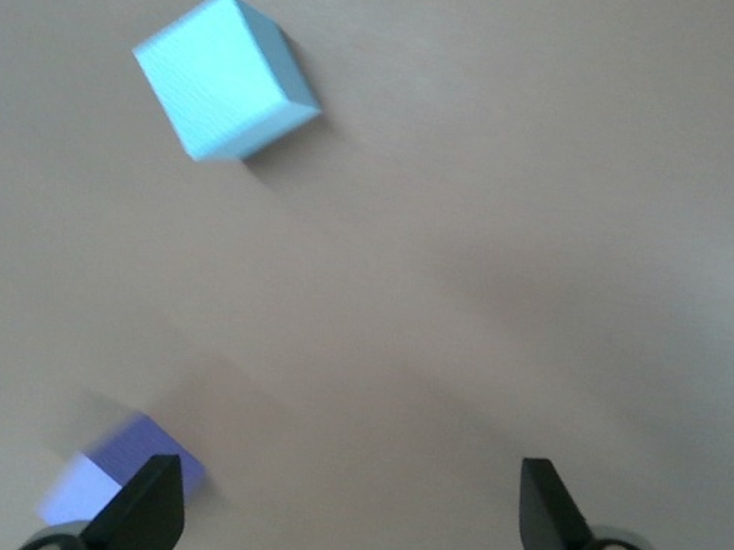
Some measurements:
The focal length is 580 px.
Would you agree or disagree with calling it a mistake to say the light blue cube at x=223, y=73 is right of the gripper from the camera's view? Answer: agree
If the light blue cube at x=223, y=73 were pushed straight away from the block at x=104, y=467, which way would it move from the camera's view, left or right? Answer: right
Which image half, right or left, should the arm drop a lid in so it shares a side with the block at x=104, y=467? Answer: left
